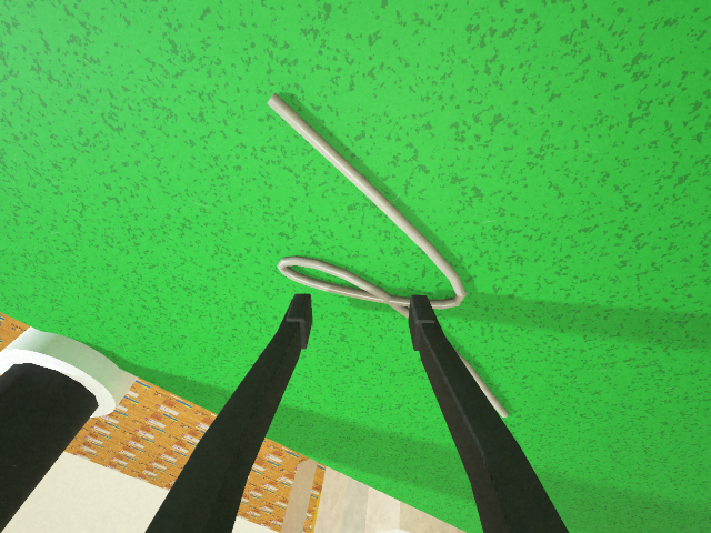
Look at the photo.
How far in front of the end effector tip, along its axis, is the surface at (228, 395) in cm? around 5.0cm
How far in front of the end effector tip, along its axis, is the surface at (136, 364) in cm? around 5.2cm
How far in front of the end effector tip, along its axis, is the surface at (192, 311) in cm? around 3.1cm
The surface at (228, 395) sideways from the fingers: how far in cm? left: 10.7cm
